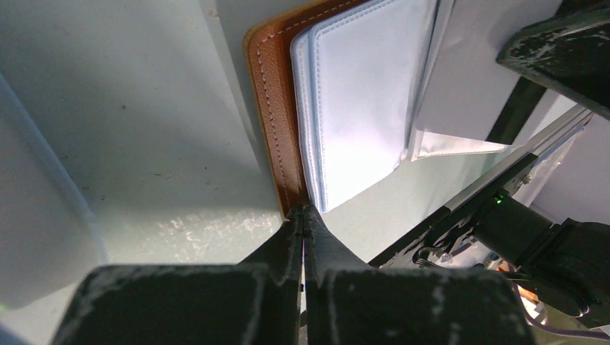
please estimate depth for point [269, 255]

3.4 inches.

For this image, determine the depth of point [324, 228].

4.4 inches.

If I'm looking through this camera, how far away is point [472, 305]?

1.2 inches.

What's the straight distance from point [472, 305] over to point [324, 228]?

3.2 inches.

